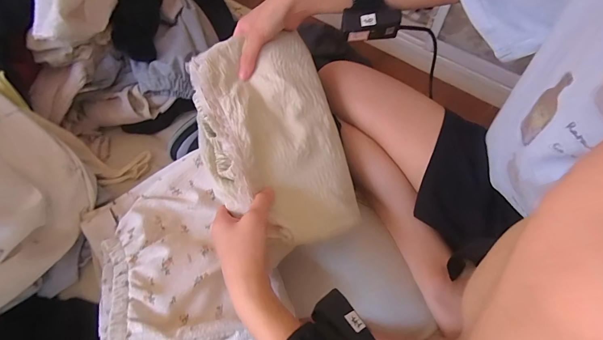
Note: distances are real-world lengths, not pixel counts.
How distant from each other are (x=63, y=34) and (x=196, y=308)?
38.2 cm

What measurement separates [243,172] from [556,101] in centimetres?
27.9

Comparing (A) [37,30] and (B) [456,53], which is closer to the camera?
(A) [37,30]

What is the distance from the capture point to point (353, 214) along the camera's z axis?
396mm

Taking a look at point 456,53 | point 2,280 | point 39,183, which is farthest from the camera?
point 456,53

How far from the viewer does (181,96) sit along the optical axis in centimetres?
52.6

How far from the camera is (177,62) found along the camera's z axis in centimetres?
51.2

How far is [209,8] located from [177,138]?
11.25 inches

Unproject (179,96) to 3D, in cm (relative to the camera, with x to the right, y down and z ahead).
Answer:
(-20.5, -12.3, 52.5)

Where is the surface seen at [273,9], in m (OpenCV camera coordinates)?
(-0.035, -0.202, 0.394)

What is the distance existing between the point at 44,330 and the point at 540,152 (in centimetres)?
53.3

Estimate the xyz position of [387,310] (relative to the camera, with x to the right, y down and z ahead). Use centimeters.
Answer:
(11.7, 19.1, 42.7)

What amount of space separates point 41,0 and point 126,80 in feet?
0.462

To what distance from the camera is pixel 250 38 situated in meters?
0.413

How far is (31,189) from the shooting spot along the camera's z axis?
36.7 centimetres

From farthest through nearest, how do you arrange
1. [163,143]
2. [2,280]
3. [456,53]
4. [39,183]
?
[456,53] → [163,143] → [39,183] → [2,280]

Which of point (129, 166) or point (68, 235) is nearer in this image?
point (68, 235)

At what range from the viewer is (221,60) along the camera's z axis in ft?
1.355

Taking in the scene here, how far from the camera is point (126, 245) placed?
0.367 m

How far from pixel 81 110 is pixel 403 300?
0.591 metres

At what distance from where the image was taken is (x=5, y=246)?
322mm

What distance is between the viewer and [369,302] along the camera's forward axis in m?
0.434

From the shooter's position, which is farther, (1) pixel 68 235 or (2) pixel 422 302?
(2) pixel 422 302
